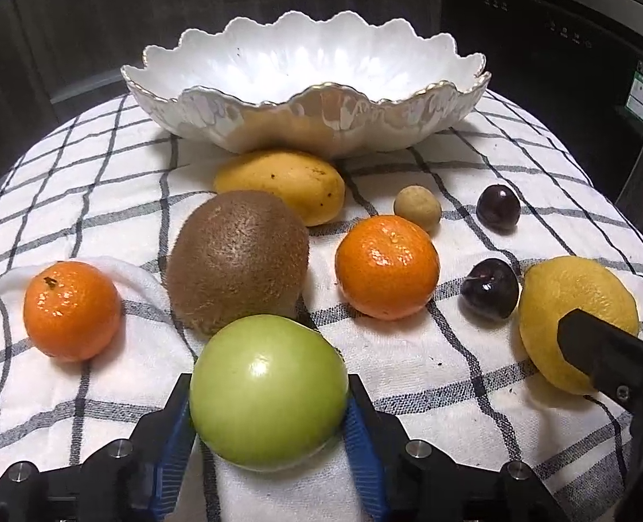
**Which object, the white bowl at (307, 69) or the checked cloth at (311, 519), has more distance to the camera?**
The white bowl is deeper.

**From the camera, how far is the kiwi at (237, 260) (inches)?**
It's about 4.8 in away.

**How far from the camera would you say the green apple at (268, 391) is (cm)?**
It's 8.5 cm away.

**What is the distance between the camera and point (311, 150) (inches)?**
Close to 7.4 in.

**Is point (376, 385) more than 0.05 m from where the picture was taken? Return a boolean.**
true

